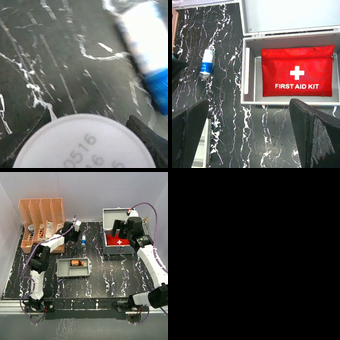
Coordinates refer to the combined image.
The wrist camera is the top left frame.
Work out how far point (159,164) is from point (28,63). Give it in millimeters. Around 151 millimeters.
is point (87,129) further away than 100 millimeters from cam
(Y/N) N
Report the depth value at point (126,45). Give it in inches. The depth is 8.0 inches.
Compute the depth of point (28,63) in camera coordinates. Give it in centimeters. Looks like 20.7 centimeters.
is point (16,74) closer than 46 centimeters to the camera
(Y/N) Y
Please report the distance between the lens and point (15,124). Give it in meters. That's 0.207 meters.
